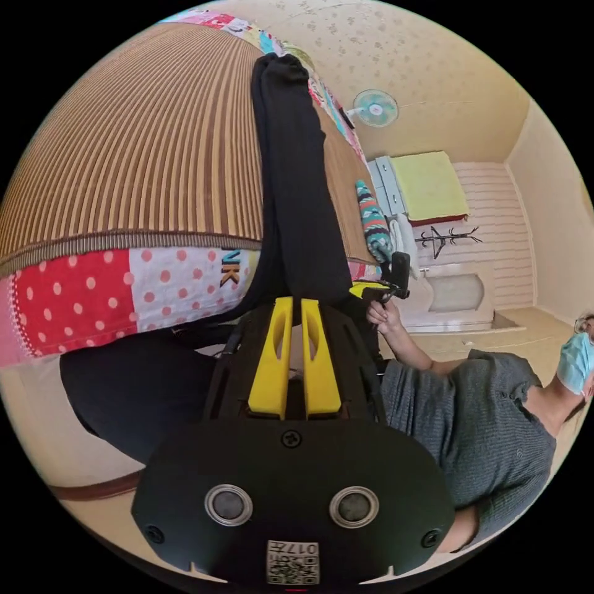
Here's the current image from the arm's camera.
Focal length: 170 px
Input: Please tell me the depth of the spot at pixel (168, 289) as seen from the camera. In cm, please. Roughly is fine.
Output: 13 centimeters
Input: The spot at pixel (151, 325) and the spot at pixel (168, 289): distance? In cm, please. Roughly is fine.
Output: 4 centimeters
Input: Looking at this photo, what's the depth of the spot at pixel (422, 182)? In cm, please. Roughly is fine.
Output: 165 centimeters
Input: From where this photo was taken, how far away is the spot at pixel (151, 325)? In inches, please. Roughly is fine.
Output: 5 inches
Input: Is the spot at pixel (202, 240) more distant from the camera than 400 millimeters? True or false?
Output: false
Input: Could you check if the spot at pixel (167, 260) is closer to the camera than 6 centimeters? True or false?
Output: false
